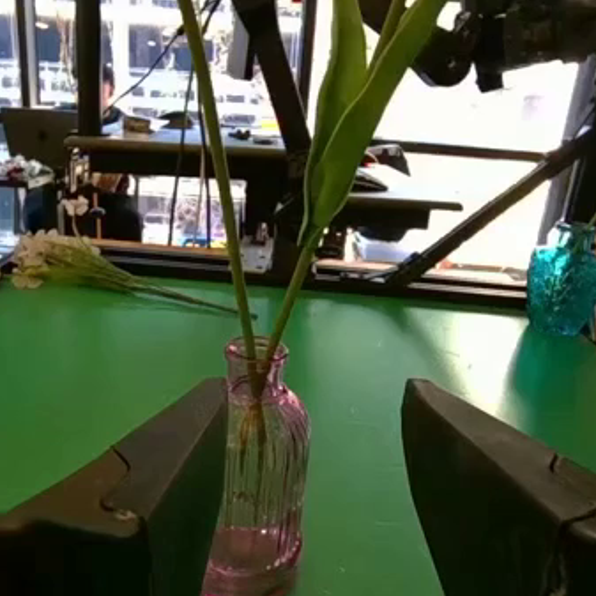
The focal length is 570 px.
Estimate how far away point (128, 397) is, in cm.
47.2
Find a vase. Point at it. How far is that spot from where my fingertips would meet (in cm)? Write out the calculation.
Where the fingertips would meet: pixel (320, 403), depth ~ 11.0 cm
Vase: pixel (570, 271), depth ~ 67.0 cm
Ahead = object depth - fingertip depth = 67.0 - 11.0 = 56.0 cm
Right of the fingertips ~ 34.6 cm
Down from the fingertips ~ -5.6 cm
Total distance = sqrt(ahead**2 + right**2 + down**2) = sqrt(56.0**2 + 34.6**2 + (-5.6)**2) = 66.1 cm
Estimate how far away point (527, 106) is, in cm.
290.3
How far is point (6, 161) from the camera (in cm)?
201.6
